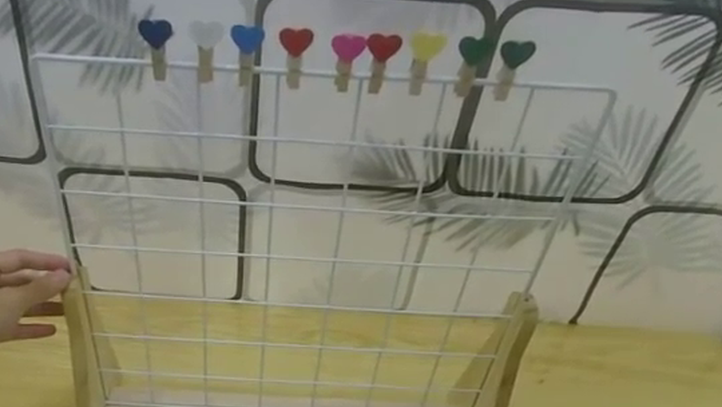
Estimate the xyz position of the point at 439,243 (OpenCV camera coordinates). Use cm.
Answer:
(8.3, 4.8, 70.9)

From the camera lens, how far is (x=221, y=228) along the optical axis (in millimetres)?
670

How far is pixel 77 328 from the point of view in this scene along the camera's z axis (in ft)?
1.520

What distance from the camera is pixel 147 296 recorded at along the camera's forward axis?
69.2 cm

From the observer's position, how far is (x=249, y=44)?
0.378 m

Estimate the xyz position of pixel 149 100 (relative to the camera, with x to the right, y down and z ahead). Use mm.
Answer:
(-190, -103, 586)

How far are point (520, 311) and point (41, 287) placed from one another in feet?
1.176

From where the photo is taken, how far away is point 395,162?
2.115 feet

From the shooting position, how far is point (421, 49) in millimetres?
394

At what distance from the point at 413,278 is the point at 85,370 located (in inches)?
15.00

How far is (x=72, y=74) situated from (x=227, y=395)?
1.125ft

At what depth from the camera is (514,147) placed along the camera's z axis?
0.648 m

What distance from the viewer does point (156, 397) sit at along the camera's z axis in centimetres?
54.8

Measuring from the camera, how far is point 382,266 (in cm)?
72.1

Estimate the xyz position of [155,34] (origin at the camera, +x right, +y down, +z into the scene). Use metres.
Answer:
(-0.115, -0.104, 0.372)
